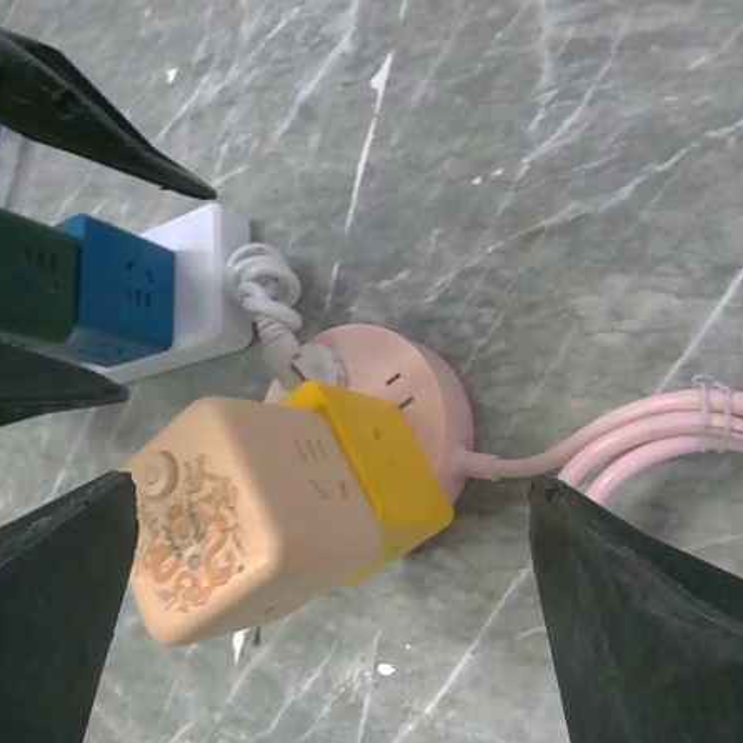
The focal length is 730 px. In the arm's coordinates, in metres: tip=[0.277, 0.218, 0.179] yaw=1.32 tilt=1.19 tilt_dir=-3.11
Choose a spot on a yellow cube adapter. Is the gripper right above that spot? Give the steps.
Yellow cube adapter: at (367, 420)
Spot straight below the gripper: (592, 524)
Gap right in the image ≈ -0.060 m
Gap up in the image ≈ 0.037 m
Image right, in the arm's axes = (cos(yaw), sin(yaw)) = (cos(1.32), sin(1.32)) = (0.248, 0.969)
Image up, in the arm's axes = (-sin(yaw), cos(yaw)) = (-0.969, 0.248)
Move = gap right * image right + gap up * image up = -0.060 * (0.248, 0.969) + 0.037 * (-0.969, 0.248) = (-0.051, -0.049) m
Target = tip + move = (0.277, 0.218) + (-0.051, -0.049) = (0.226, 0.169) m
Length of the move = sqrt((-0.051)^2 + (-0.049)^2) = 0.071 m
Lined up (within 0.02 m)? 0.071 >= 0.02, so no
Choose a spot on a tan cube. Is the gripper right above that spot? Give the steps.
Tan cube: at (259, 525)
Spot straight below the gripper: (592, 524)
Gap right in the image ≈ -0.041 m
Gap up in the image ≈ -0.005 m
Image right, in the arm's axes = (cos(yaw), sin(yaw)) = (cos(1.32), sin(1.32)) = (0.248, 0.969)
Image up, in the arm's axes = (-sin(yaw), cos(yaw)) = (-0.969, 0.248)
Move = gap right * image right + gap up * image up = -0.041 * (0.248, 0.969) + (-0.005) * (-0.969, 0.248) = (-0.005, -0.041) m
Target = tip + move = (0.277, 0.218) + (-0.005, -0.041) = (0.272, 0.177) m
Length of the move = sqrt((-0.005)^2 + (-0.041)^2) = 0.041 m
Lined up (within 0.02 m)? 0.041 >= 0.02, so no
